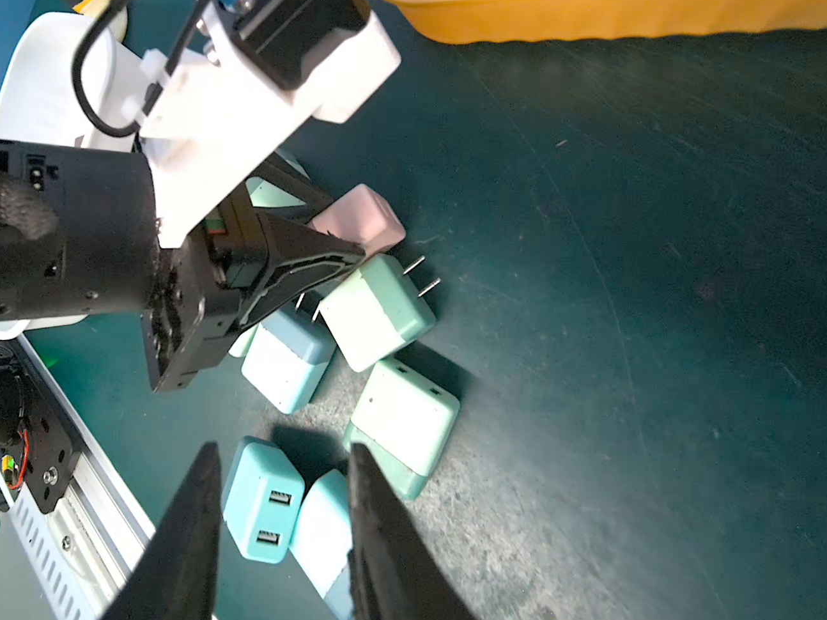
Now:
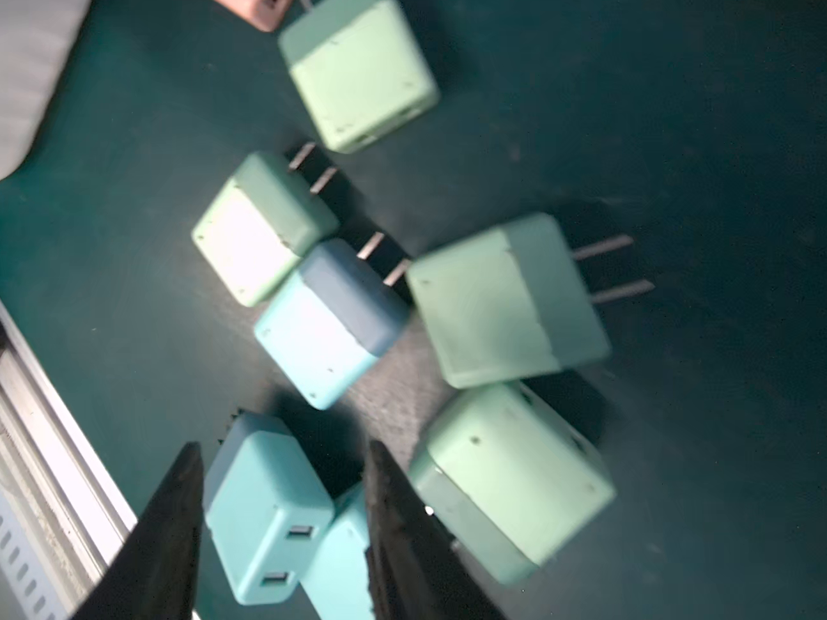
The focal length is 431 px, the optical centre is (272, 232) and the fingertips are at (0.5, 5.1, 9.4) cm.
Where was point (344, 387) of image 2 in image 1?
[298, 392]
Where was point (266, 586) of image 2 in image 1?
[262, 544]
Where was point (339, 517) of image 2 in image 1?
[309, 490]
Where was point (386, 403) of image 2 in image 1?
[337, 409]
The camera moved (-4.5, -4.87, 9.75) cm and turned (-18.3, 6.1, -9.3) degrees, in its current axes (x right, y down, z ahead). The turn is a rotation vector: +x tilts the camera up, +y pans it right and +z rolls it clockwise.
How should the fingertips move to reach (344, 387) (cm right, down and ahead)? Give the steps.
Match in image 1: (298, 392)
Lens distortion: small
Without the rotation = (298, 392) rotated by (18.3, -6.1, 9.3) degrees = (238, 246)
Parallax in y = 246 - 387 = -141 px
Pixels from centre = 246 - 232 = 14 px
Depth = (focal length × move down - pixels from centre × move ahead) / parallax = (431 × (-4.87) - 14 × 9.75) / (-141) = (-2098.97 - 136.5) / (-141) = -2235.47 / (-141) = 15.9 cm
Right of the camera ≈ 2.7 cm
Down from the camera ≈ 5.3 cm
Offset = (right, down, depth) - fingertips = (2.7, 5.3, 15.9) - (0.5, 5.1, 9.4) = (2.2, 0.2, 6.5) cm
Between the fingers? no
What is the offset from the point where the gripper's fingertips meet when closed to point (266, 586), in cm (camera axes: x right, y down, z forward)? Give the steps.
Match in image 1: (262, 544)
Lens distortion: small
Without the rotation = (262, 544) rotated by (18.3, -6.1, 9.3) degrees = (187, 364)
Parallax in y = 364 - 586 = -222 px
Pixels from centre = 364 - 232 = 132 px
Depth = (focal length × move down - pixels from centre × move ahead) / parallax = (431 × (-4.87) - 132 × 9.75) / (-222) = (-2098.97 - 1287) / (-222) = -3385.97 / (-222) = 15.3 cm
Right of the camera ≈ -0.2 cm
Down from the camera ≈ 11.8 cm
Offset = (right, down, depth) - fingertips = (-0.2, 11.8, 15.3) - (0.5, 5.1, 9.4) = (-0.7, 6.7, 5.9) cm
Between the fingers? no
